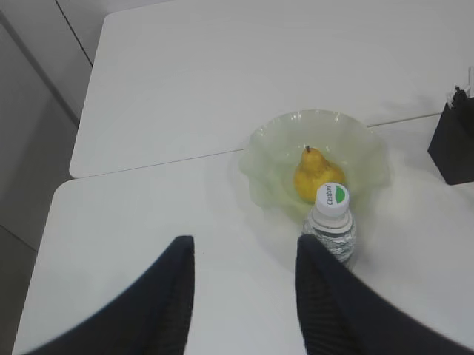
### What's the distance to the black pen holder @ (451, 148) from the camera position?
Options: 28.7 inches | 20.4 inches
20.4 inches

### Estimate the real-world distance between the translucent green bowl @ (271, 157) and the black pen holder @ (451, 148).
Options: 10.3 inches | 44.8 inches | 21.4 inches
10.3 inches

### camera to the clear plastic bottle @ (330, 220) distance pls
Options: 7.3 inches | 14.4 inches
14.4 inches

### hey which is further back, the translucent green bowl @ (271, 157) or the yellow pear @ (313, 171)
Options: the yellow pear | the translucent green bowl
the translucent green bowl

